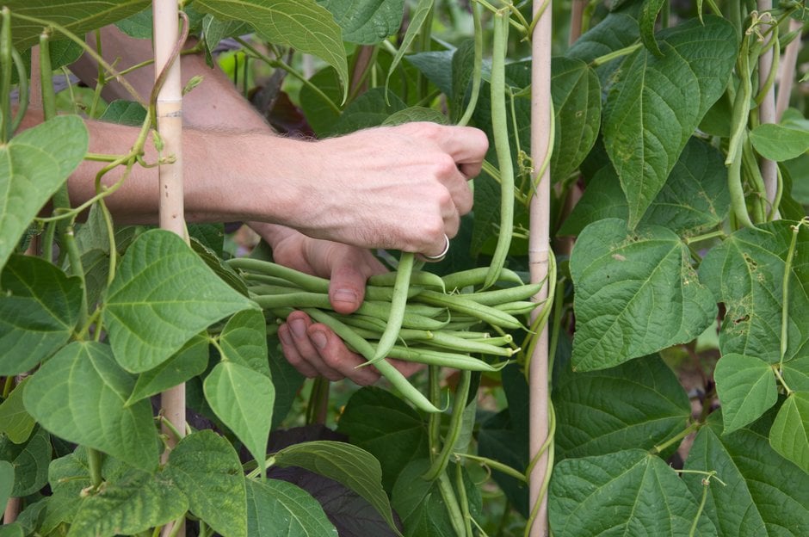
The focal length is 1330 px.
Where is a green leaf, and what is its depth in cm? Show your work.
Position in the image: (663, 104)
Opposite edges: (629, 223), (712, 16)
Span in pixels = sqrt((712 - 629)^2 + (223 - 16)^2) = 223 px
Actual span ≈ 13.2 cm
Distance from the camera = focal length * actual span / span in pixels = 1330 * 13.2 / 223 = 78.7 cm
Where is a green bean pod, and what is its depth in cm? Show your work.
Position in the image: (502, 145)
Opposite edges: (499, 10), (499, 276)
Span in pixels = 276 - 10 = 266 px
Actual span ≈ 14.8 cm
Distance from the camera = focal length * actual span / span in pixels = 1330 * 14.8 / 266 = 74.0 cm
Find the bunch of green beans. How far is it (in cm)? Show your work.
Position in the image: (418, 322)
Opposite edges: (250, 293), (524, 327)
Span in pixels = sqrt((524 - 250)^2 + (327 - 293)^2) = 276 px
Actual span ≈ 15.4 cm
Distance from the camera = focal length * actual span / span in pixels = 1330 * 15.4 / 276 = 74.2 cm
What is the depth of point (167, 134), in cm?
63.2
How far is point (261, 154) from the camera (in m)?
0.70
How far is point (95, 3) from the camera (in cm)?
64.4
